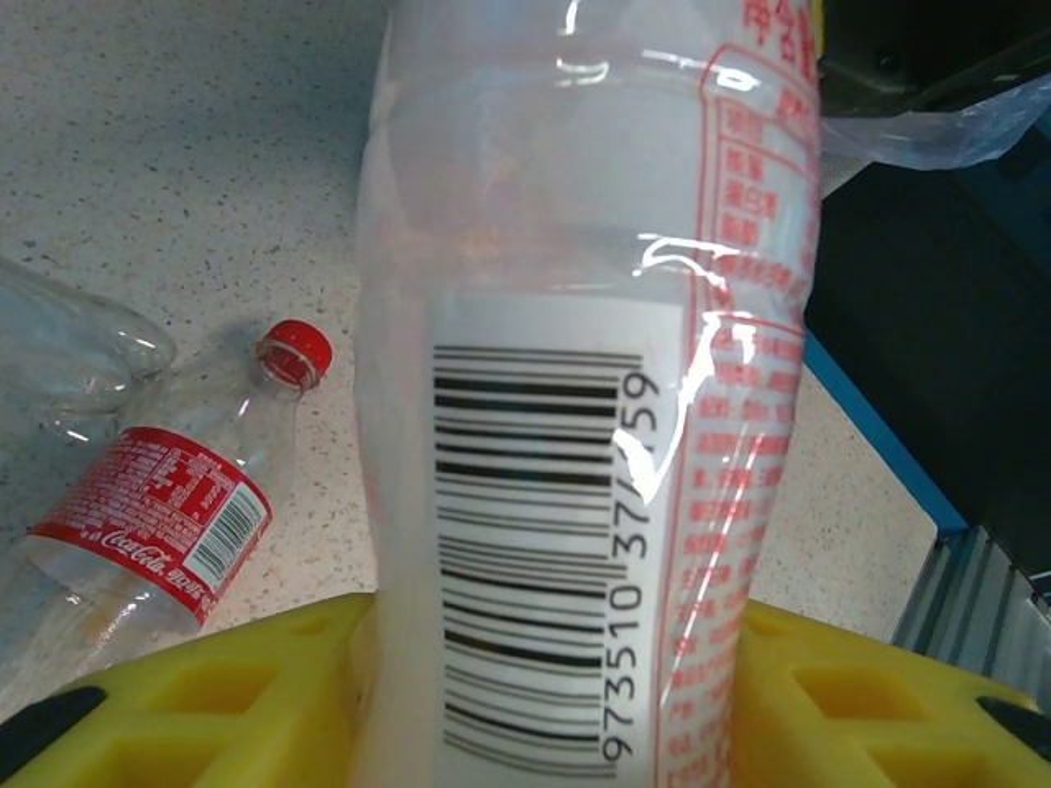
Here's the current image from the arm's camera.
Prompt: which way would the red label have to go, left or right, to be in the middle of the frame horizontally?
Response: Right

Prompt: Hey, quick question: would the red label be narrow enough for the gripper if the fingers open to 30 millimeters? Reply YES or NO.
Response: NO

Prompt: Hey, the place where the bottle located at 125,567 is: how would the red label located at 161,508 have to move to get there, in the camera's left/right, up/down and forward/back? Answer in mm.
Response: Left 4 millimeters, down 15 millimeters, back 13 millimeters

